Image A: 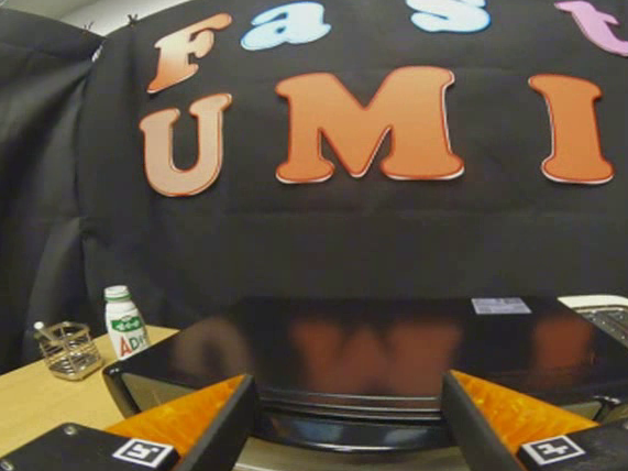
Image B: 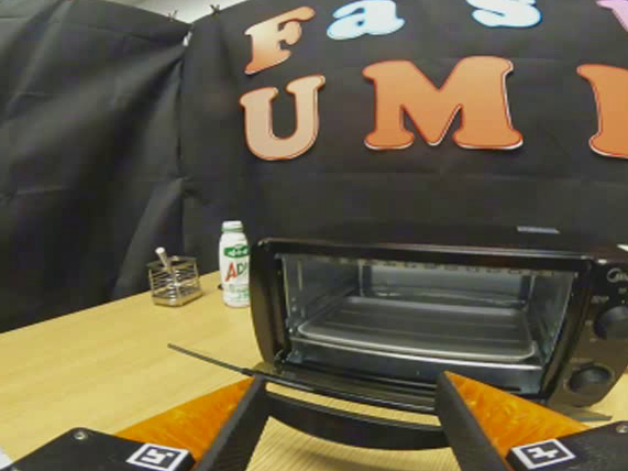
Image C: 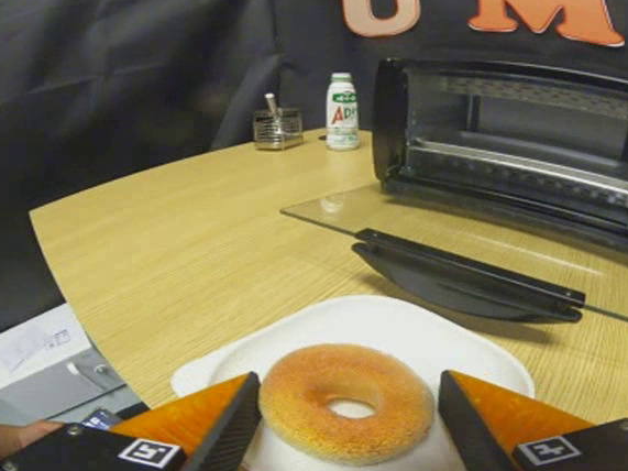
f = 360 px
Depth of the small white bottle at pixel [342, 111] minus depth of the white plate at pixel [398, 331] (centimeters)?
The small white bottle at pixel [342, 111] sits 44.6 centimetres further back.
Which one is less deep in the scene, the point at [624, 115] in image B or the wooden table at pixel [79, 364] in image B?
The wooden table at pixel [79, 364] in image B, I think.
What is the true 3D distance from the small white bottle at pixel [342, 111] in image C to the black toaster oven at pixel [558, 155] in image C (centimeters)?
Roughly 39.6 centimetres in a straight line.
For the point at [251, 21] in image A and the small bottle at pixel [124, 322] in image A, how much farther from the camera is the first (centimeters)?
Estimated 30.3 centimetres.
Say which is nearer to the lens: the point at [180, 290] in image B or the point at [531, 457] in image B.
The point at [531, 457] in image B is closest.
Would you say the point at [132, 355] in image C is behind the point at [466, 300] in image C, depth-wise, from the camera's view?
Yes
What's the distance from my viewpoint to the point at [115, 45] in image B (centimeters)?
Maybe 90.7 centimetres.
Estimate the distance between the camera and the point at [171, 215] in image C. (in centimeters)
Estimated at 41.5 centimetres.
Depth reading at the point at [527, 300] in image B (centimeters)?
Close to 37.8 centimetres.
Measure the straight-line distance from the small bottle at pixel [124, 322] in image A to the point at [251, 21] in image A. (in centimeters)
The distance is about 82.1 centimetres.
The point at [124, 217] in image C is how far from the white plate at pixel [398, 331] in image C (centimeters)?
roughly 39.6 centimetres
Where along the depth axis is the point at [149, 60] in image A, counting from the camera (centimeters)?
The depth is 85.5 centimetres.
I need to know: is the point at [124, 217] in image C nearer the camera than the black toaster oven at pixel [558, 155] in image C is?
No
